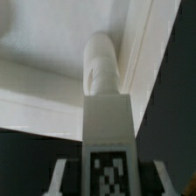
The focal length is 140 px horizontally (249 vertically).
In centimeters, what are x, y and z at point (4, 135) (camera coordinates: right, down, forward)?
(-11.4, 2.7, 16.7)

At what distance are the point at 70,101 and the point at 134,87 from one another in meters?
0.058

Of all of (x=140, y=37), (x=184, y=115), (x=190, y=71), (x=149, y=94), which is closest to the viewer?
(x=140, y=37)

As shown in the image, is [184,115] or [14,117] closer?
[14,117]

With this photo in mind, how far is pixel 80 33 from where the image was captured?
0.126 m

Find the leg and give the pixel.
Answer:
[108,131]

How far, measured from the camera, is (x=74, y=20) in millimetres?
122

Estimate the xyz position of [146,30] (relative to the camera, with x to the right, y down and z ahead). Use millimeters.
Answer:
(35, -28, 104)

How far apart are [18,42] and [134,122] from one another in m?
0.116

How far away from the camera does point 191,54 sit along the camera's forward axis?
146 mm

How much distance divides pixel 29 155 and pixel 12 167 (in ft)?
0.096

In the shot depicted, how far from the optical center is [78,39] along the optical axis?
128 millimetres

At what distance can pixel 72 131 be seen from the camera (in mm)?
134

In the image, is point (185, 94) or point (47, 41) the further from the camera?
point (185, 94)

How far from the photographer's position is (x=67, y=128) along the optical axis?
13.2 cm

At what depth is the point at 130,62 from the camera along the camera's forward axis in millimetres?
113

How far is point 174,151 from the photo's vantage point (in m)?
0.203
